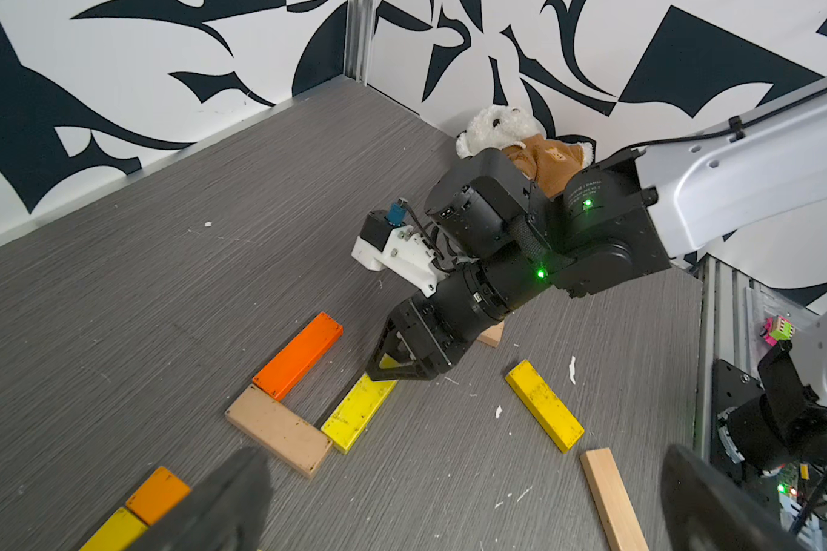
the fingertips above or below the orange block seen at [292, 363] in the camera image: below
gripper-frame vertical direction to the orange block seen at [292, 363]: down
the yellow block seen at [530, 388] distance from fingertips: 36.5 cm
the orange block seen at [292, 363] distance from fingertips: 33.7 cm
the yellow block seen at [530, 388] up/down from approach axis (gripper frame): down 24.1 cm
